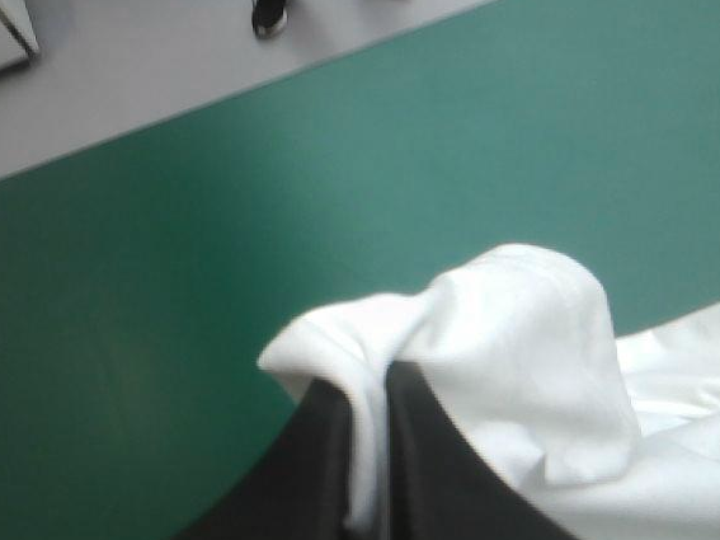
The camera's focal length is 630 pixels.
Prompt: What's the z-distance of the spot at pixel x=616, y=75 from the camera in meters?
Response: 0.617 meters

Prompt: Guess how far the spot at pixel x=70, y=109 is from the lens. Give it in meters.
Response: 1.848 meters

Prompt: Determine whether the spot at pixel x=193, y=266 is positioned at a distance of less than 0.3 meters from the camera.
Response: No

